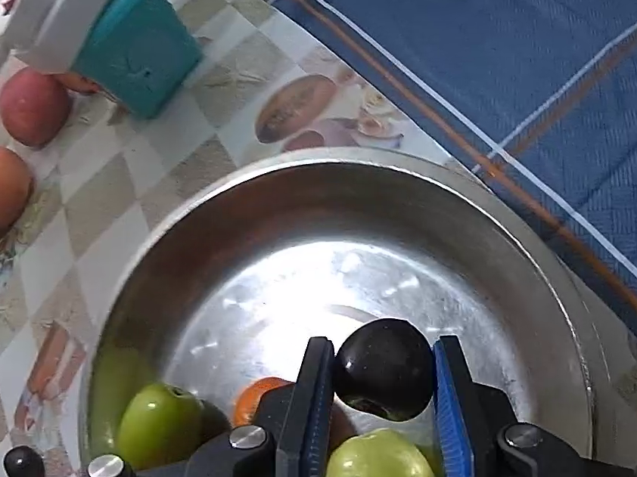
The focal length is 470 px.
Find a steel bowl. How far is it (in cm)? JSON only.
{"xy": [323, 241], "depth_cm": 21.4}
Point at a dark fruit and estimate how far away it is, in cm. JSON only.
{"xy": [386, 360], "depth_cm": 11.1}
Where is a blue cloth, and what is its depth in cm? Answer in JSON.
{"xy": [541, 74], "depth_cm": 21.9}
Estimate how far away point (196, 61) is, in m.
0.311
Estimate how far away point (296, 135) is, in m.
0.248
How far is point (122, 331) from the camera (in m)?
0.205
